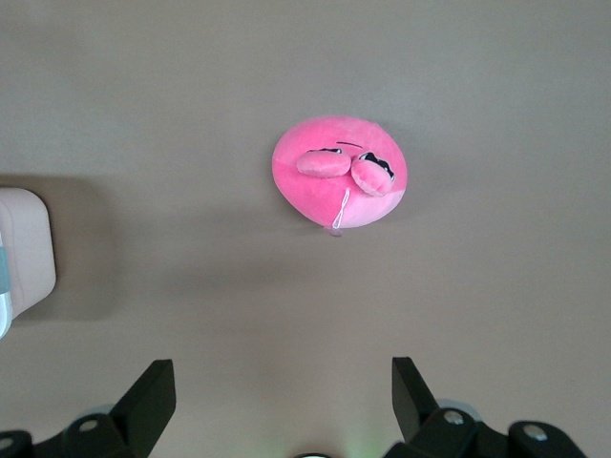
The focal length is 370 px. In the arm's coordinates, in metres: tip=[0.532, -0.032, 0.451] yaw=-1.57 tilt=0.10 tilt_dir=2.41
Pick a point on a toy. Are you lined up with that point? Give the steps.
Toy: pixel (339, 172)
Going straight down, the gripper lands at: (316, 215)
Error right in the image ≈ 0.033 m
Error up in the image ≈ 0.076 m
Image right, in the arm's axes = (cos(yaw), sin(yaw)) = (cos(-1.57), sin(-1.57)) = (0.001, -1.000)
Image up, in the arm's axes = (-sin(yaw), cos(yaw)) = (1.000, 0.001)
Move = error right × image right + error up × image up = 0.033 × (0.001, -1.000) + 0.076 × (1.000, 0.001) = (0.076, -0.033) m
New position = tip + move = (0.532, -0.032) + (0.076, -0.033) = (0.608, -0.065) m
Length of the move = √(0.076² + (-0.033)²) = 0.083 m
Lined up (within 0.02 m)? 0.083 ≥ 0.02, so no
